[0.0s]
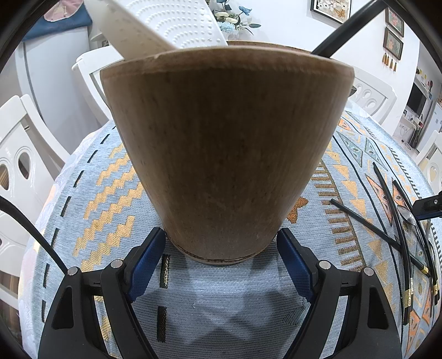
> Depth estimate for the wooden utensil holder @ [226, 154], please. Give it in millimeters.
I'd estimate 40 mm.
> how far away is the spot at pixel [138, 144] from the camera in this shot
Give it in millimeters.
That's 45 mm.
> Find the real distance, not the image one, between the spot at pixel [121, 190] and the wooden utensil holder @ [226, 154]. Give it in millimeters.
Close to 148 mm.
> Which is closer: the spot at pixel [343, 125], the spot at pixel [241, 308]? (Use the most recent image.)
The spot at pixel [241, 308], I think.
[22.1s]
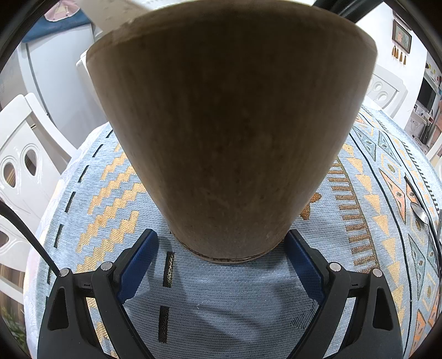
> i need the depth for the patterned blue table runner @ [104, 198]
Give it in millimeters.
About 138 mm.
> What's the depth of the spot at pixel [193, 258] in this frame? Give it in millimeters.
The camera is 108 mm from the spot at pixel [193, 258].
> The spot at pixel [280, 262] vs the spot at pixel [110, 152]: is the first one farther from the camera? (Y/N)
N
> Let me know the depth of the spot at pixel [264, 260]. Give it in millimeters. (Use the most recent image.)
I'd say 106 mm.
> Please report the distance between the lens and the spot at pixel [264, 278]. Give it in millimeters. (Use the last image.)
Approximately 97 mm.
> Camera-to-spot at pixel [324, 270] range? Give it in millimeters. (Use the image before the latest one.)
Roughly 63 mm.
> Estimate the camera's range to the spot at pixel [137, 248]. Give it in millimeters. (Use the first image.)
It's about 85 mm away.
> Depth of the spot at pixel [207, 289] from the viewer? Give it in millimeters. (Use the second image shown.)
Roughly 94 mm from the viewpoint.
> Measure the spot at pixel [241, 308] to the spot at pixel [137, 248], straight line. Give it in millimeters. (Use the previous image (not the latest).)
roughly 77 mm
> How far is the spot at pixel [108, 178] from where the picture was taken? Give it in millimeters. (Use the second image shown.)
Depth: 153 mm.
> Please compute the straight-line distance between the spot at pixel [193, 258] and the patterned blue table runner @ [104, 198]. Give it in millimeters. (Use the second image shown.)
Looks like 104 mm.
